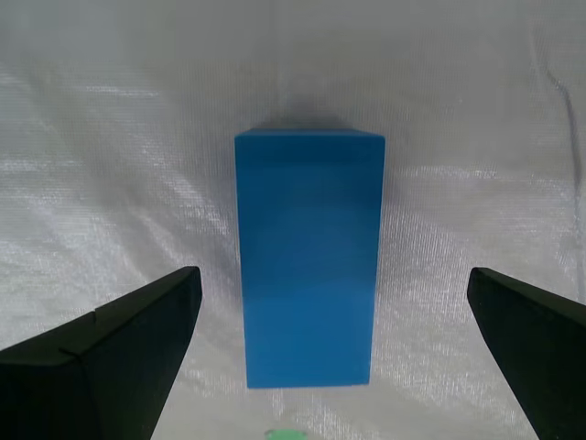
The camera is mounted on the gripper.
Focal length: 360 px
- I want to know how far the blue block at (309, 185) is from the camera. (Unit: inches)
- 4 in.
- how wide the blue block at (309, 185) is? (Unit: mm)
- 38 mm.
